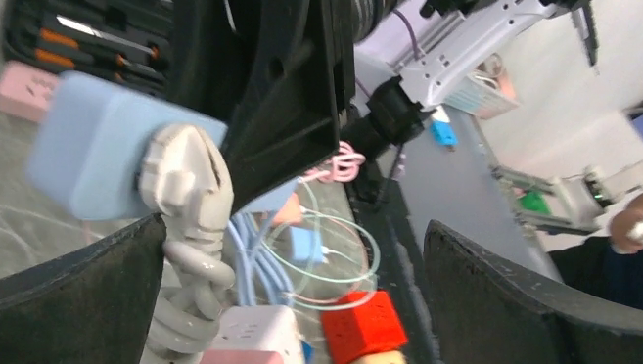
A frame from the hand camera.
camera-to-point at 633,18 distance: 131.8 cm
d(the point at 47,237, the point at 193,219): 27.7 cm
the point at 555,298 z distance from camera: 8.0 cm
